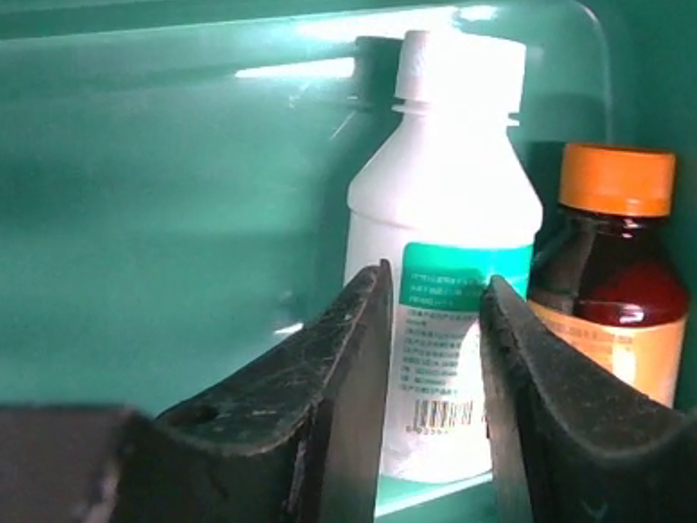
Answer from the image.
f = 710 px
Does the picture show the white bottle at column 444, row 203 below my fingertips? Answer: Nope
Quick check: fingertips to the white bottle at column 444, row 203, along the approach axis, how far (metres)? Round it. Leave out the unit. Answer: 0.01
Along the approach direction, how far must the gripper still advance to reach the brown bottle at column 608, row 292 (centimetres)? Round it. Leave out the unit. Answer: 1
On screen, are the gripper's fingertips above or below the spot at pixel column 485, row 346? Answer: Above
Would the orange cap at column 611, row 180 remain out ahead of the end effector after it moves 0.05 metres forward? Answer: Nope
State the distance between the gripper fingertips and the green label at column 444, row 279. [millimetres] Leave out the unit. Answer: 6
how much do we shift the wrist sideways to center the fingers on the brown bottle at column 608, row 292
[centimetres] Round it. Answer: right by 4
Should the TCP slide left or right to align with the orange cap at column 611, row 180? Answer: right
